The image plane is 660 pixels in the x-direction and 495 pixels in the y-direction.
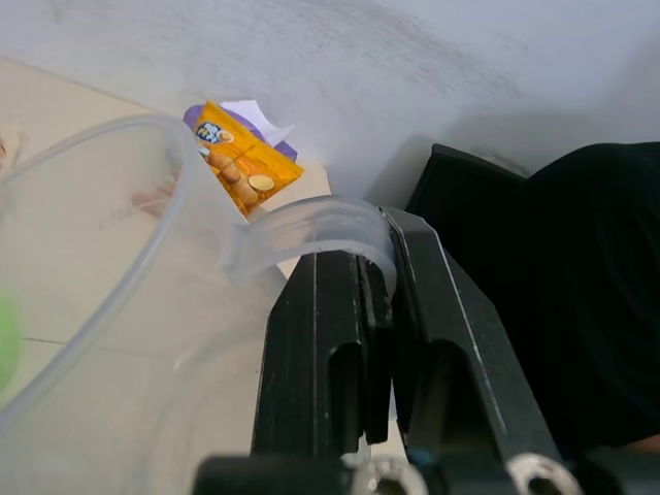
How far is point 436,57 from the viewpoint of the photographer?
57.9cm

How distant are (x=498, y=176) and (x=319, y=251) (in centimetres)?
66.1

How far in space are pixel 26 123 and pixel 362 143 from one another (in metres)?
0.444

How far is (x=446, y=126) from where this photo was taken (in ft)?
2.159

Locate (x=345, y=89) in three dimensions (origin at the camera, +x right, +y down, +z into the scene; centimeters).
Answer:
(2.2, -22.5, 58.3)

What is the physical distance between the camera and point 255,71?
545 millimetres

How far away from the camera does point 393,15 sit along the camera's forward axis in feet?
1.751

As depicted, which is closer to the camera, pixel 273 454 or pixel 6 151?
pixel 273 454

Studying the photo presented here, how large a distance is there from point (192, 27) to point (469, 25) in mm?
372

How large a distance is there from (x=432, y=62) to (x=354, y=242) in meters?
0.593

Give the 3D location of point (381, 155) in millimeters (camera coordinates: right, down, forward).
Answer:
(83, -147, 668)

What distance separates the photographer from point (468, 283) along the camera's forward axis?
6.5 centimetres

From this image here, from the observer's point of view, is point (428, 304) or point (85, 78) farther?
point (85, 78)

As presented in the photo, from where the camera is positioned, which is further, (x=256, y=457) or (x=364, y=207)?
(x=364, y=207)

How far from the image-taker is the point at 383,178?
0.700 meters

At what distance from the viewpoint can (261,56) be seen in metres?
0.534

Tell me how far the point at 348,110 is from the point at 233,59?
17.7 centimetres

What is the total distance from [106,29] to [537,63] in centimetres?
60.6

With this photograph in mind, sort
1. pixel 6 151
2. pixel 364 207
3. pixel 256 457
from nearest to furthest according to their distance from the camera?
pixel 256 457, pixel 364 207, pixel 6 151

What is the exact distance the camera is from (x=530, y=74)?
0.626 metres

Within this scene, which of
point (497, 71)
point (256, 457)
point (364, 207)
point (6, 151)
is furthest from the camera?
point (497, 71)

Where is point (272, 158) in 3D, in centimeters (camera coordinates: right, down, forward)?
(-6.6, -9.9, 46.5)

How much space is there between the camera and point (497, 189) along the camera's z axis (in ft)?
2.236
